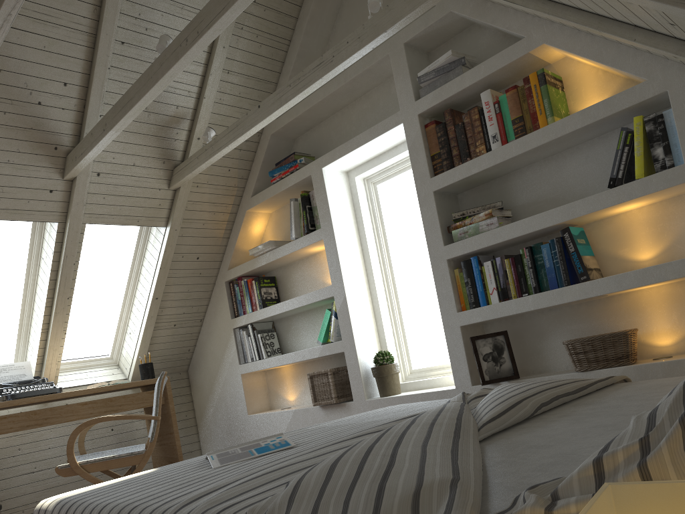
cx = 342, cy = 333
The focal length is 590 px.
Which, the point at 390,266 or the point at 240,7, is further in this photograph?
the point at 390,266

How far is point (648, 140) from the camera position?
7.24 ft

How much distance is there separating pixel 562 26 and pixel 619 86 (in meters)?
0.33

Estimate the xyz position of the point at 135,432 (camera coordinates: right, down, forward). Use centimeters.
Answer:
(-147, 70, 418)

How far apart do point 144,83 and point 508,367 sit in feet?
6.38

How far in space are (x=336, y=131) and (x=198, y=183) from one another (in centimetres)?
89

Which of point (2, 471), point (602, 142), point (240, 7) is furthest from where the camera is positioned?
point (2, 471)

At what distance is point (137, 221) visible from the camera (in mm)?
3482

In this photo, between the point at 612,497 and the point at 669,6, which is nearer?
the point at 612,497

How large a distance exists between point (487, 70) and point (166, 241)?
6.98 ft

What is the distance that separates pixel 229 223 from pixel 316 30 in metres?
1.29

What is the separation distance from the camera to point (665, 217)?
2.29m

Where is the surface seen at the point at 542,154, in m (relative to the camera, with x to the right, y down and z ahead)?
(0.86, -0.77, 2.53)

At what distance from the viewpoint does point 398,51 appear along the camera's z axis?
2.87 m

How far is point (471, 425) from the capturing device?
3.73 feet

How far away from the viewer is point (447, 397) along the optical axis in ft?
9.34

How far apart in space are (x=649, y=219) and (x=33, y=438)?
364cm

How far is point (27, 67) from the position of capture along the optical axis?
8.72 feet

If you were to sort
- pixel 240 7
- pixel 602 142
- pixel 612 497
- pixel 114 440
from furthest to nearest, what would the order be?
pixel 114 440 > pixel 602 142 > pixel 240 7 > pixel 612 497

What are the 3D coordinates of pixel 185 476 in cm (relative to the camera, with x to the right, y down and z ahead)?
(-37, 34, 139)

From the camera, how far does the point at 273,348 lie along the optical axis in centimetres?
395

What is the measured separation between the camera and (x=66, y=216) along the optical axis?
3.19 meters

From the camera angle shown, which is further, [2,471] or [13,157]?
[2,471]
